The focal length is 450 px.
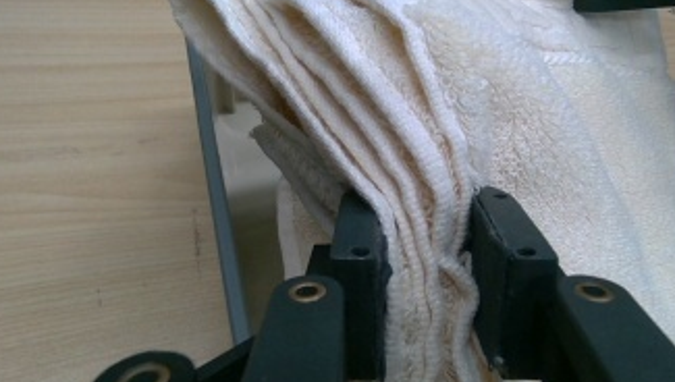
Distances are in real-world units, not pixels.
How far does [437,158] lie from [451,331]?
0.035m

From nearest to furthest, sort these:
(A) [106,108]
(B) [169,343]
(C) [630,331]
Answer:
1. (C) [630,331]
2. (B) [169,343]
3. (A) [106,108]

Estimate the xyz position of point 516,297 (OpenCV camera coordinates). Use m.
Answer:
(0.030, 0.018, 0.074)

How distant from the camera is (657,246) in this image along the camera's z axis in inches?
5.21

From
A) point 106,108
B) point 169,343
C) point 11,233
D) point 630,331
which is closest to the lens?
point 630,331

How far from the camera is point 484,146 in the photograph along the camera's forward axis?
108 millimetres

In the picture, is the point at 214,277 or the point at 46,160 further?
the point at 46,160

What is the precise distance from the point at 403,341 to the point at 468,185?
3.5 cm

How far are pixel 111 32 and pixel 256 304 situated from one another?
0.758 ft

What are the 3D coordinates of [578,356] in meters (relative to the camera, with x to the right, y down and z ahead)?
(0.033, 0.023, 0.058)

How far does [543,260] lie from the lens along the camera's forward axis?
0.072 meters

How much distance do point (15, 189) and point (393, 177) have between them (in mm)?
225

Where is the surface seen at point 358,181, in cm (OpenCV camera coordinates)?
(0.4, -0.2, 9.1)

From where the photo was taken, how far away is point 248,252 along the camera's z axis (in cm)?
23.2

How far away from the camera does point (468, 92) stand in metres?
0.108

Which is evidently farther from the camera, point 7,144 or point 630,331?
point 7,144

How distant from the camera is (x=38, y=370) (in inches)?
7.39

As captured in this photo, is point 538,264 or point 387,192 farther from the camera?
point 387,192

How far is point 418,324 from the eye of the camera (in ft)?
0.293

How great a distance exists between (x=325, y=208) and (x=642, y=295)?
9.4 cm

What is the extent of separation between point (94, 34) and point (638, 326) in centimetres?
35.9

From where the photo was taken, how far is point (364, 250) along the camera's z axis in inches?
3.09

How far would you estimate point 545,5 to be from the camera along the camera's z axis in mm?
172
